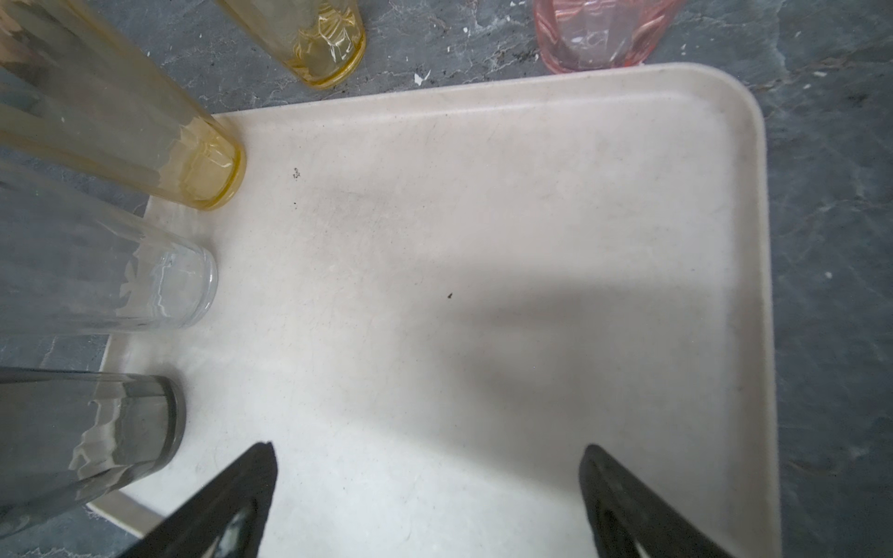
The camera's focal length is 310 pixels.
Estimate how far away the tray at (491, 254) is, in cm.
16.8
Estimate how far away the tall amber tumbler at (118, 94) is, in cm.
16.3
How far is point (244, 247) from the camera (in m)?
0.223
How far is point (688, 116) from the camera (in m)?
0.152
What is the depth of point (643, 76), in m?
0.154
